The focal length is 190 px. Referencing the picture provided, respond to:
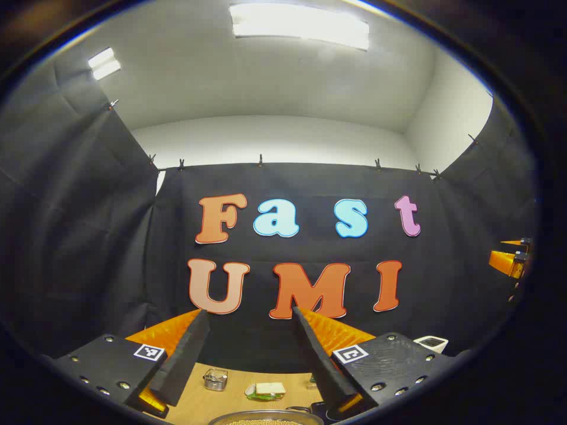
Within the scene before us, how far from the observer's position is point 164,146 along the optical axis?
1.64 meters

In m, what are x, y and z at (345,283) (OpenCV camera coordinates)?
(0.294, 0.358, 0.780)

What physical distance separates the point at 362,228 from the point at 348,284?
1.074 ft

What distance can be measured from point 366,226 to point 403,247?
24.2 centimetres

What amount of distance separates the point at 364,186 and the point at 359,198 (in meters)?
0.11

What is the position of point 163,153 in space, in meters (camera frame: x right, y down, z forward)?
(-1.246, -0.742, 1.631)

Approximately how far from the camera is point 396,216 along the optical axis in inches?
36.40

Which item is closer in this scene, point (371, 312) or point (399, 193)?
point (371, 312)

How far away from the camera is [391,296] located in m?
0.69

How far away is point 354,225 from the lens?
3.072 ft

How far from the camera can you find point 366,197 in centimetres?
103.3

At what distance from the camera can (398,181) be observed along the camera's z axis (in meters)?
1.06

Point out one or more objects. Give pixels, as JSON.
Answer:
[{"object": "pot", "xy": [266, 418]}]

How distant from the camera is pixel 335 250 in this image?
873 mm

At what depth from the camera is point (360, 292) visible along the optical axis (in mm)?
742

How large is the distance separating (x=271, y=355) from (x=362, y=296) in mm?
514
